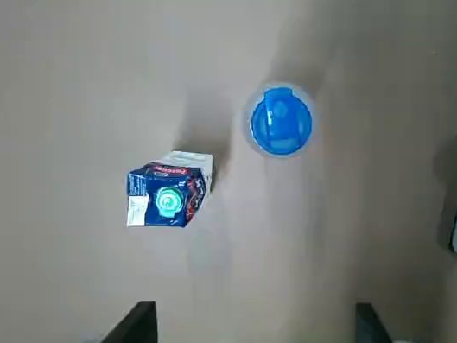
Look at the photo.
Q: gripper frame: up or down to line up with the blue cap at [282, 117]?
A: Up
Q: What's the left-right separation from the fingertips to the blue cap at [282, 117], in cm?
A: Right by 1.2 centimetres
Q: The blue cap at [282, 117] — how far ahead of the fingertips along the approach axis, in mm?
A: 191 millimetres
